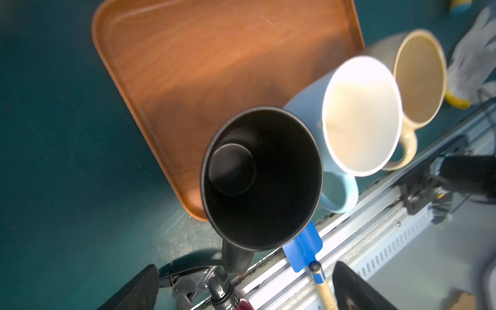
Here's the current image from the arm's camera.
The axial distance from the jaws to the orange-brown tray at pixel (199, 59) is 15.3 centimetres.
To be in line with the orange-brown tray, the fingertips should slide 4.6 centimetres left.
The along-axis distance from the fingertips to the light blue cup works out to 11.5 centimetres.
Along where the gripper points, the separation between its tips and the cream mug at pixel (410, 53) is 15.3 centimetres.
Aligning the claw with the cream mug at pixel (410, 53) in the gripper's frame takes 17.9 centimetres right and 10.8 centimetres up.
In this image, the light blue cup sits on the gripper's right.
